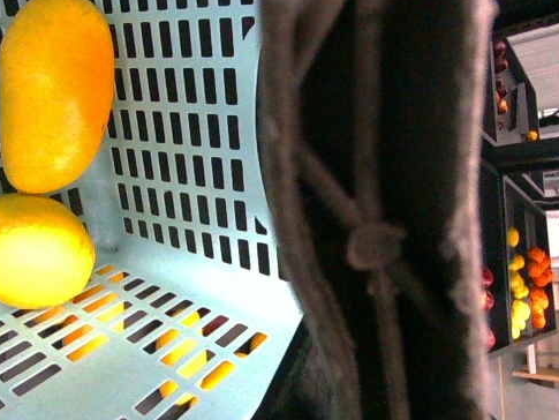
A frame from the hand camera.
From the camera, how far is the spot at pixel <161, 310>? Answer in cm. A rough figure will do. Don't use digits. Answer: Thirty centimetres.
From the camera, how far is the spot at pixel <160, 13>? Answer in cm. A rough figure will do. Don't use digits. Answer: Twenty-eight centimetres.
From the camera, how far is the spot at pixel <37, 398>? Answer in cm. A rough figure will do. Don't use digits. Answer: Twenty-four centimetres.
From the camera, how far is the spot at pixel <112, 61>? Answer in cm. A rough figure will do. Don't use digits. Answer: Twenty-nine centimetres.
From the camera, how far is the spot at pixel <88, 414>? Answer in cm. A rough figure will do. Don't use digits. Answer: Twenty-three centimetres.
From the camera, how far is the spot at pixel <186, 355>? Answer in cm. A rough figure will do. Don't use digits. Answer: Twenty-six centimetres.
Let me know the depth of the spot at pixel <103, 104>. Answer in cm. A rough figure will do. Don't use digits. Answer: Twenty-nine centimetres.
Let me check the distance from the spot at pixel <161, 310> to the spot at pixel <37, 398>. Answer in cm. A rough figure will do. Don't use digits. Answer: Eight centimetres.
